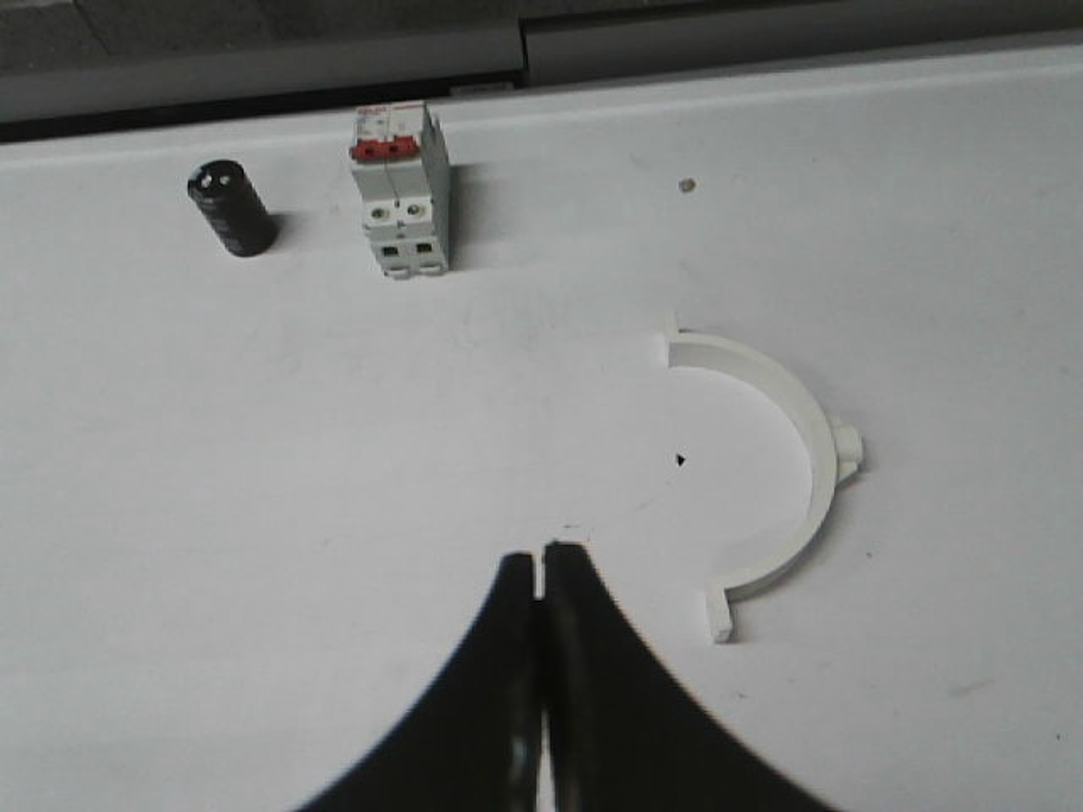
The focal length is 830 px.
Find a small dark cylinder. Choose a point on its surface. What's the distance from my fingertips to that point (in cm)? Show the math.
Where the fingertips would meet: pixel (557, 615), depth ≈ 11.7 cm
Small dark cylinder: pixel (220, 186), depth ≈ 42.4 cm
Forward = object depth - fingertip depth = 42.4 - 11.7 = 30.7 cm
Right of the fingertips ≈ -16.2 cm
Down from the fingertips ≈ -13.3 cm
Straight-line distance = √(forward² + right² + down²) = √(30.7² + (-16.2)² + (-13.3)²) = 37.2 cm
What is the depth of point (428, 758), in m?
0.068
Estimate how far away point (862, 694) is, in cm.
31.3
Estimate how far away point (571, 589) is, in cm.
9.9
